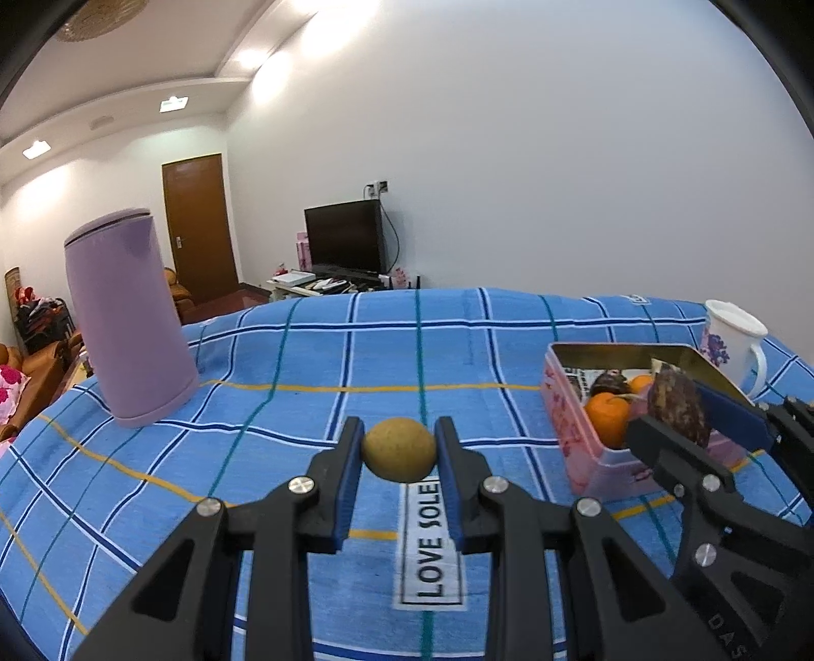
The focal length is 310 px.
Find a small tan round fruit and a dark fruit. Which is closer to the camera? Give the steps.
Small tan round fruit: at (400, 448), depth ≈ 10.1 cm
Dark fruit: at (611, 382), depth ≈ 21.6 cm
Comparison: 10.1 < 21.6
Closer: small tan round fruit
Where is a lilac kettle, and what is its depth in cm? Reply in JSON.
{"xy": [142, 363], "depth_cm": 24.8}
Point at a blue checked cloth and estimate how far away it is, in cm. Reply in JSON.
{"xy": [408, 347], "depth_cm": 33.6}
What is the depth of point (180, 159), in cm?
284.1
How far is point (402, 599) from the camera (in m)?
0.12
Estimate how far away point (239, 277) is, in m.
4.03
